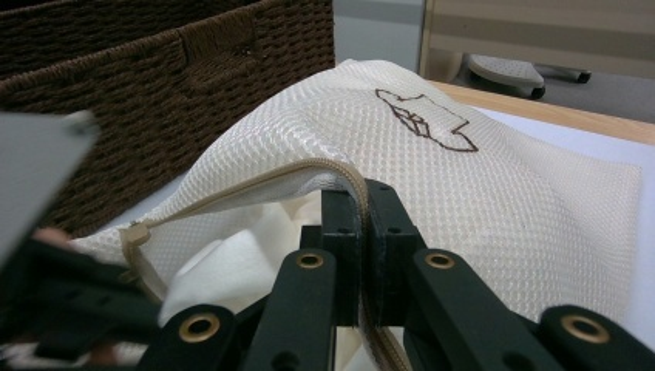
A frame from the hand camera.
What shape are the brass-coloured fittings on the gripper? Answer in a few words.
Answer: Round rings
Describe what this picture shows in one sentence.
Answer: A black gripper is holding the zipper edge of an open white mesh bag with white cloth inside, next to a brown woven basket on a table.
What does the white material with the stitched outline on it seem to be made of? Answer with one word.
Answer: Mesh
How far does the spot at pixel (631, 305) sit from the bag located at (340, 173)? Measure in mm. Use a full sentence.
Answer: The actual distance between the bag located at (340, 173) and the spot at pixel (631, 305) is close to 200 mm.
